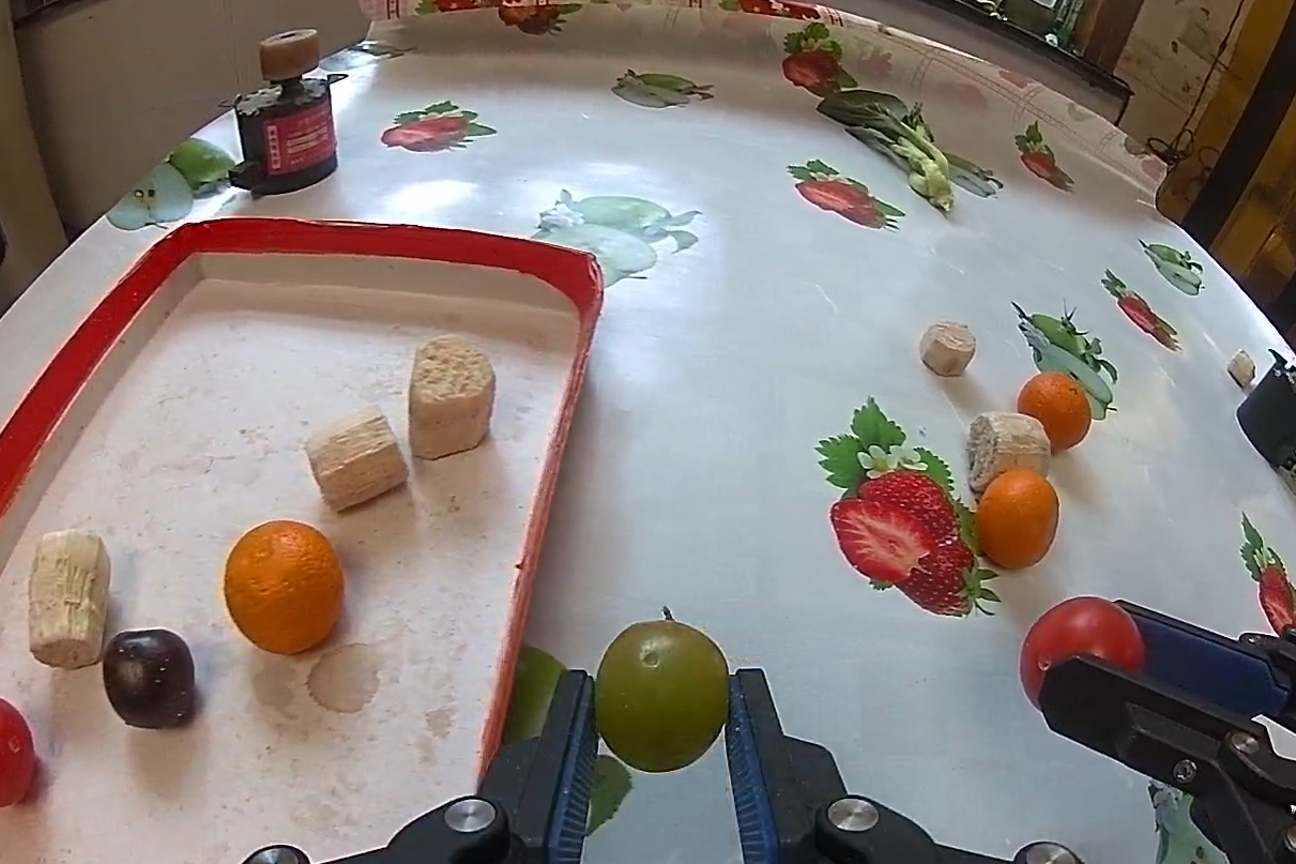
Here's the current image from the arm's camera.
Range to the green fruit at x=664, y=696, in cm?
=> 11.2 centimetres
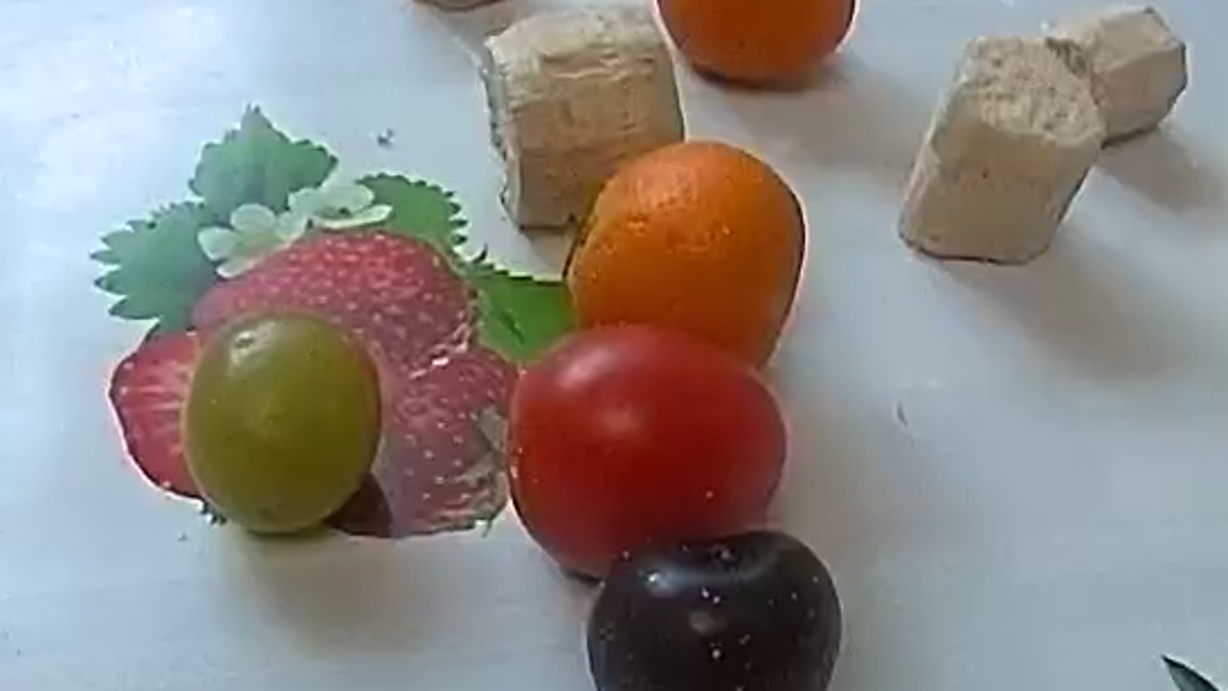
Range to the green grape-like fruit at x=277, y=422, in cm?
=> 16.3 centimetres
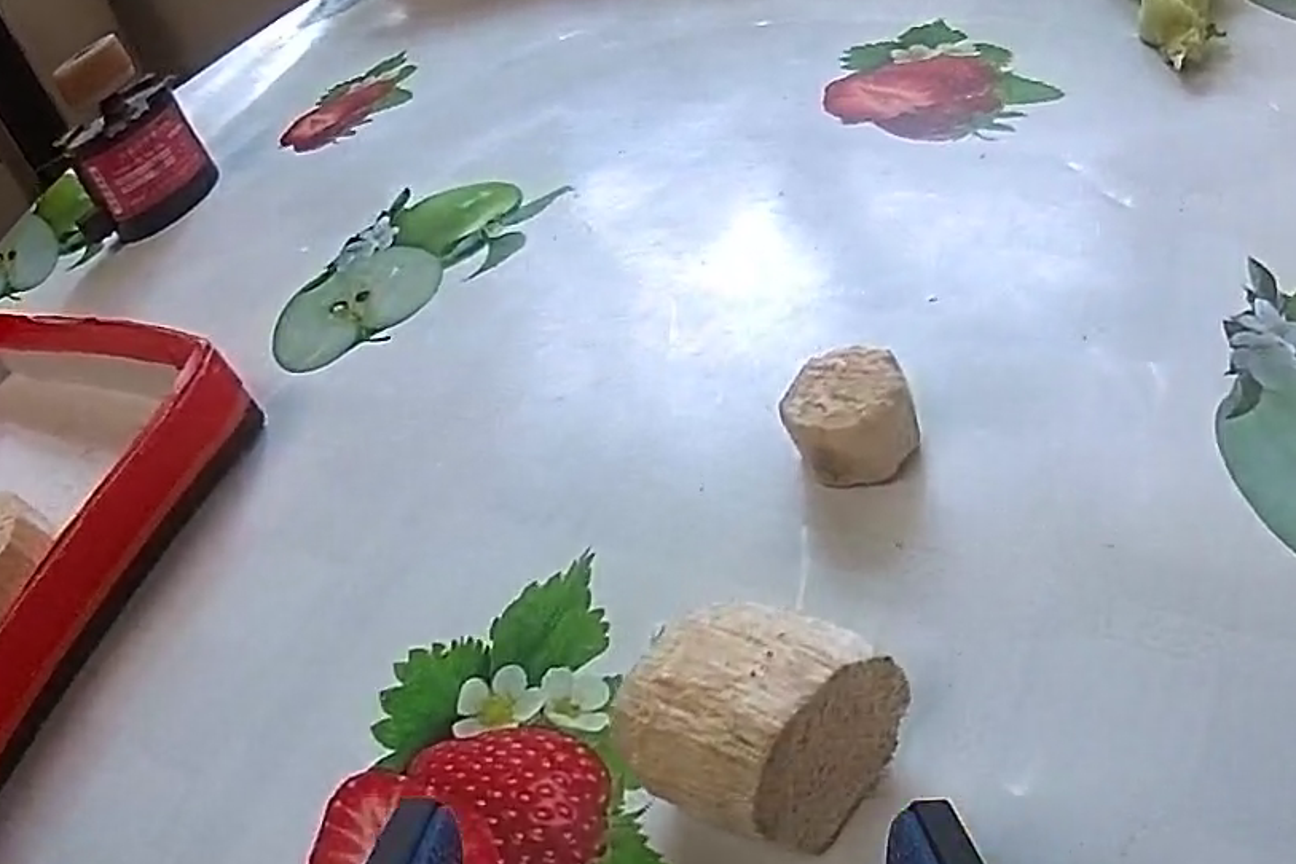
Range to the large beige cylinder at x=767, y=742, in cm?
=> 12.5 centimetres
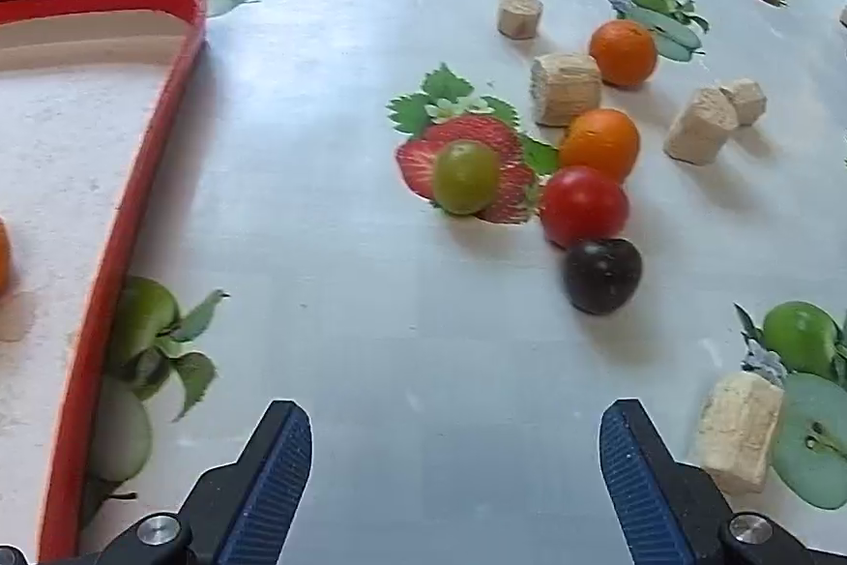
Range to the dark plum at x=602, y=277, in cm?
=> 19.4 centimetres
